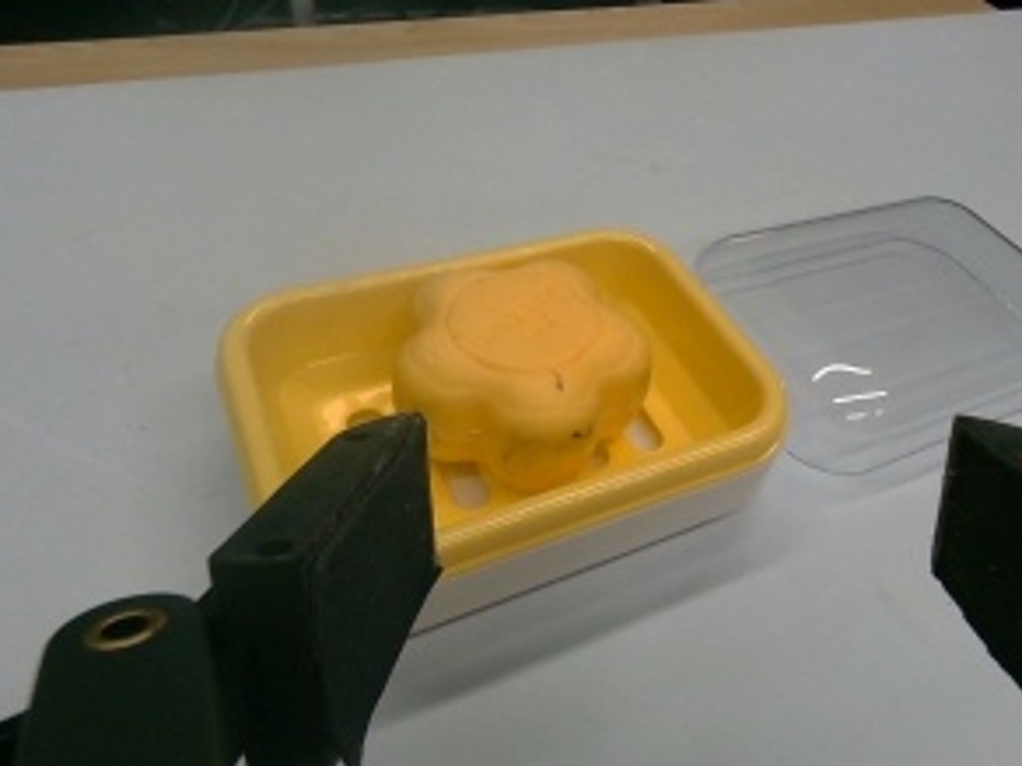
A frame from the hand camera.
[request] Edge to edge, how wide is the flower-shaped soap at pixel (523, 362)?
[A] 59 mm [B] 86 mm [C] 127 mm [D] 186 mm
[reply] [A]
